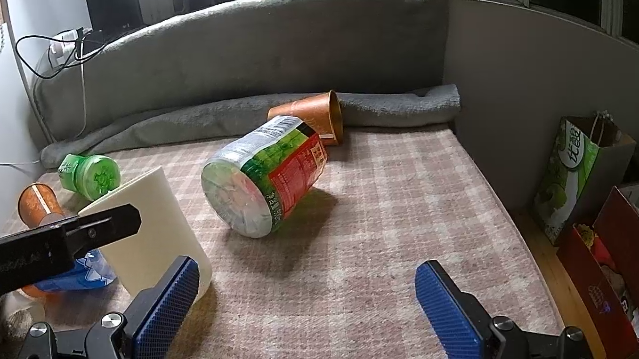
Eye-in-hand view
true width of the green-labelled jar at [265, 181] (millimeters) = 73
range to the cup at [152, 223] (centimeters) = 16.7
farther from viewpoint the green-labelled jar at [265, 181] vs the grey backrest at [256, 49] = grey backrest
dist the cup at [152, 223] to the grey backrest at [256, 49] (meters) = 0.309
